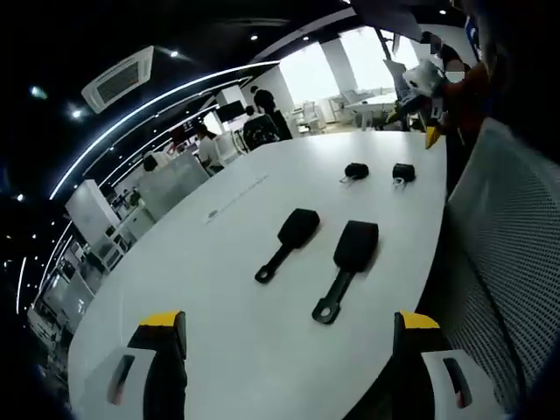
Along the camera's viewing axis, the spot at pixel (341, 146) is 615 mm out.
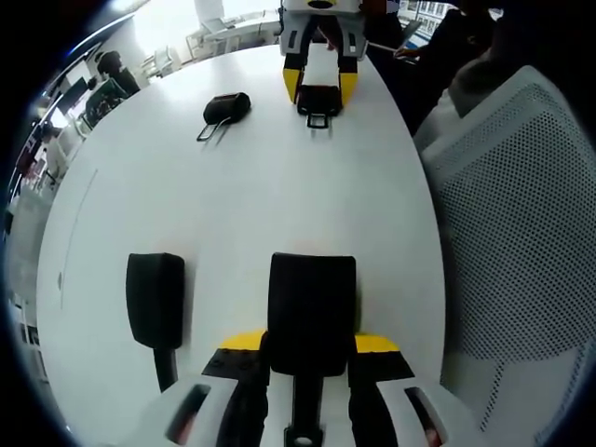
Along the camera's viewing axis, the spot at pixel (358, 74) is 242 mm out.
